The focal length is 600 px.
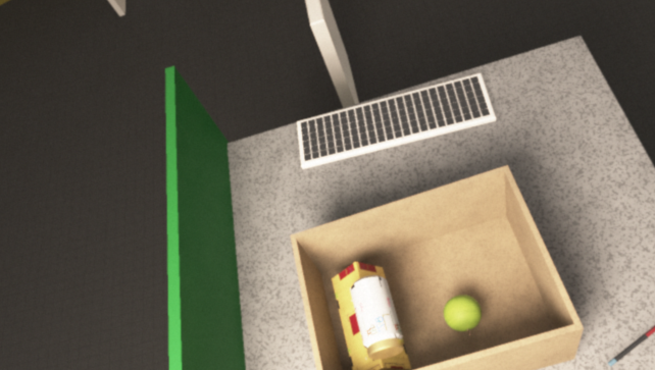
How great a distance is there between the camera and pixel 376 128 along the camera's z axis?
1.35 m

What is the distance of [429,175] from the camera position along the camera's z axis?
126.6 cm

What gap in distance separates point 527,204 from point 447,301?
252mm

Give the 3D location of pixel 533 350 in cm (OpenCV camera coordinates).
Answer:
(31.2, 25.1, 91.2)

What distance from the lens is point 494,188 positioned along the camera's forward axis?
1.07 metres

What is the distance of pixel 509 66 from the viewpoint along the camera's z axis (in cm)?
135.4

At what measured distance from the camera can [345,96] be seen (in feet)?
7.23

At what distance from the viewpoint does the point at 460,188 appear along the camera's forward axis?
105.0cm

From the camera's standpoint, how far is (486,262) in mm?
1134

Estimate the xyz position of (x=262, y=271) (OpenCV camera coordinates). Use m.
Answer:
(-0.135, 0.181, 1.256)

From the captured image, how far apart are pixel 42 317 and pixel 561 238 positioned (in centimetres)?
209.2

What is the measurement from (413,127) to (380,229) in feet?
1.00

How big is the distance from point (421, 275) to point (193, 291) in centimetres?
43.1

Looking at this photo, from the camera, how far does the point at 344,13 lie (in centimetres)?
283.9

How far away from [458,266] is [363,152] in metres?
0.34

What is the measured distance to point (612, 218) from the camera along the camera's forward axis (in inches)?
43.92

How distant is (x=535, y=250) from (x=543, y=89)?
0.46 meters

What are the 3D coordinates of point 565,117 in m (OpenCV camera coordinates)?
(0.493, -0.139, 1.250)
